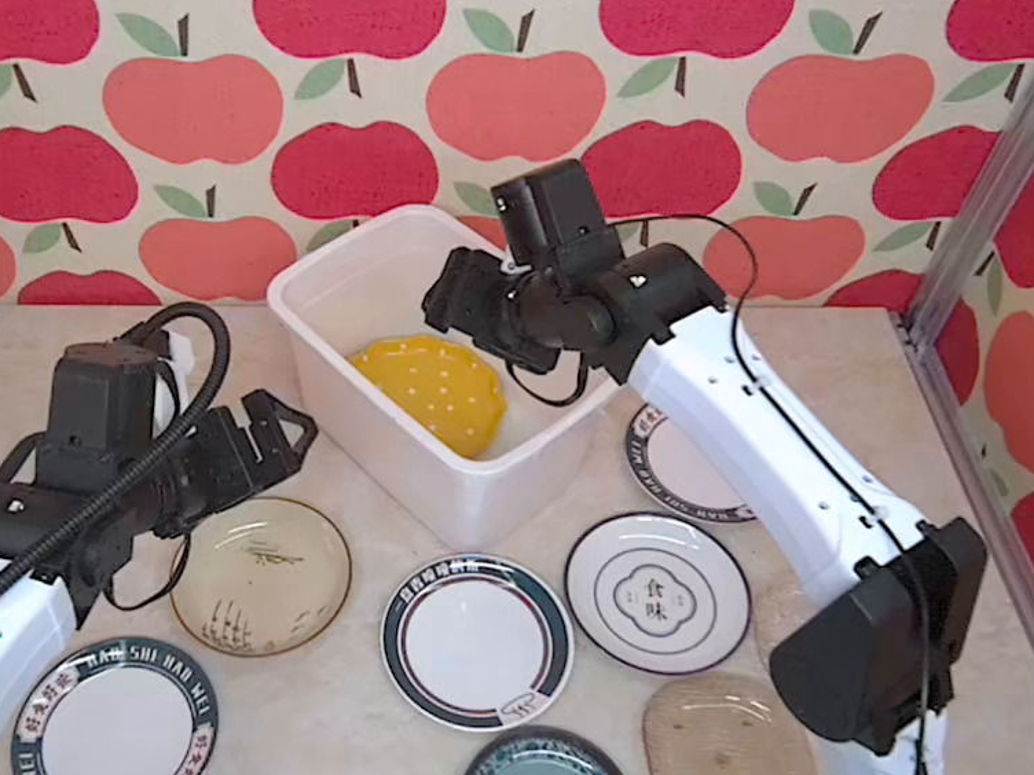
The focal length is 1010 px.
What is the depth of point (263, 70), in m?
1.030
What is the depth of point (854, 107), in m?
1.052
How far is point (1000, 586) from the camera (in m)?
1.011
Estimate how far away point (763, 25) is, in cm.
99.7
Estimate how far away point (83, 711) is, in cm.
91.4
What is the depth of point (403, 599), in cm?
97.2
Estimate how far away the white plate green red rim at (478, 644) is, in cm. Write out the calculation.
True span ~ 17.7 cm
Endpoints: (478, 554), (478, 733)
Span in the image = 733 - 554 = 179 px
Depth = focal length * true span / span in the image = 1010 * 17.7 / 179 = 99.9 cm
